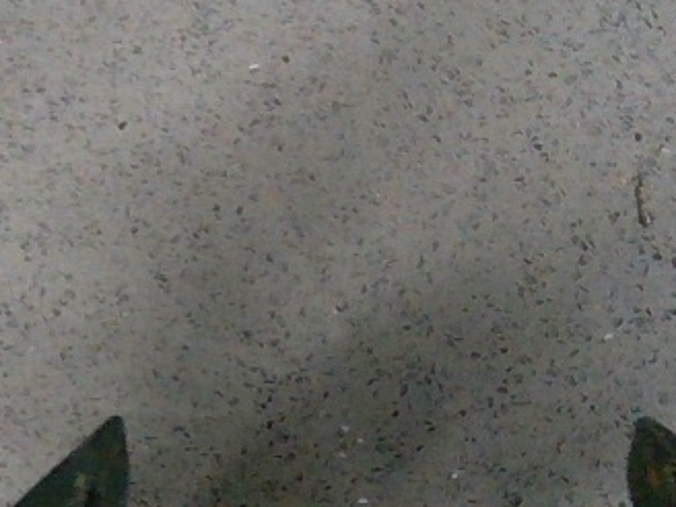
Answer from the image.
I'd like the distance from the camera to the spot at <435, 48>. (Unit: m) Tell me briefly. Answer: The spot at <435, 48> sits 0.261 meters from the camera.
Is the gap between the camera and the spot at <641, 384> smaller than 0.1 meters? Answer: No
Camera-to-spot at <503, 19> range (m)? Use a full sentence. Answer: The z-distance from the camera to the spot at <503, 19> is 0.262 meters.
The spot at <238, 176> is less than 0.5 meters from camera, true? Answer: Yes
